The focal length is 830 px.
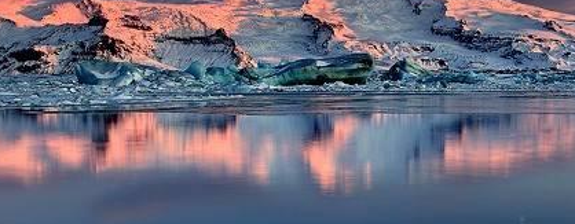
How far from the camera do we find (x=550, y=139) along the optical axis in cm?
1356

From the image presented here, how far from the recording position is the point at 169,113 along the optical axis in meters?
22.0

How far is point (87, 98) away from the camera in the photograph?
30469 millimetres

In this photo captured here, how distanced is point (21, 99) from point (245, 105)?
8.88 meters

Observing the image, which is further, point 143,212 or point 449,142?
point 449,142

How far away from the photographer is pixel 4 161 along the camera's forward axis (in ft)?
36.2

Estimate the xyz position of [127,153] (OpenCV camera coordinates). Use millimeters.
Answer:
(-2268, 590, 12011)

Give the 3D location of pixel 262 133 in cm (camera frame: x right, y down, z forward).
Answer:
(-46, 40, 1524)

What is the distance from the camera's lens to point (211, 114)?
21.3m

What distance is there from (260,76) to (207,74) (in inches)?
172

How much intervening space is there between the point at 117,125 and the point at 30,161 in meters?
6.52

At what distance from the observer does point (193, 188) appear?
841 centimetres

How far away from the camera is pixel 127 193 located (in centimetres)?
817

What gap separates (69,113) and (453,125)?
10.4m

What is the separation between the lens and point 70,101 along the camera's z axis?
28403mm

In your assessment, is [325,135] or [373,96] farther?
[373,96]

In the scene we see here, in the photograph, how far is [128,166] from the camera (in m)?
10.4

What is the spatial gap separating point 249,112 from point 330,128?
21.8 ft

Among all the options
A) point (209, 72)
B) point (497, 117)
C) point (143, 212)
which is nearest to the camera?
point (143, 212)

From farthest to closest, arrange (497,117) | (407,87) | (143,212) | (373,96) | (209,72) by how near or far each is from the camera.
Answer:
(209,72) → (407,87) → (373,96) → (497,117) → (143,212)

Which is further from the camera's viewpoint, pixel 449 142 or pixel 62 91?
pixel 62 91

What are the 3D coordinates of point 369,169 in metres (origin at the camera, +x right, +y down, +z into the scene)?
(0.96, 0.68, 9.74)

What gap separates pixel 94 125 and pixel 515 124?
8731mm
